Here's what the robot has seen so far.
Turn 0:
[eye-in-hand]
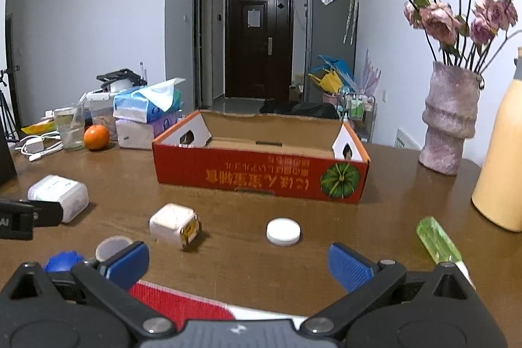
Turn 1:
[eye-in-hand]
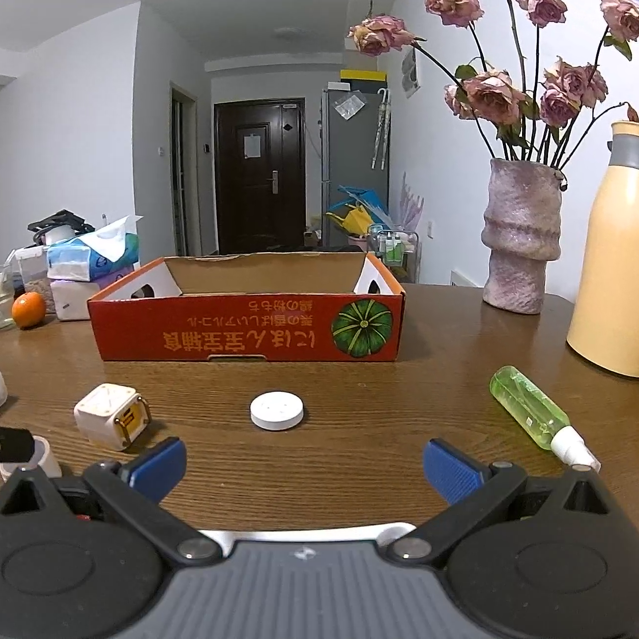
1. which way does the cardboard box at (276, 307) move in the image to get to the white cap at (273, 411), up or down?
down
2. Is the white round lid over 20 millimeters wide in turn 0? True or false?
true
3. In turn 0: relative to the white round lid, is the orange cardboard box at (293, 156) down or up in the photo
up
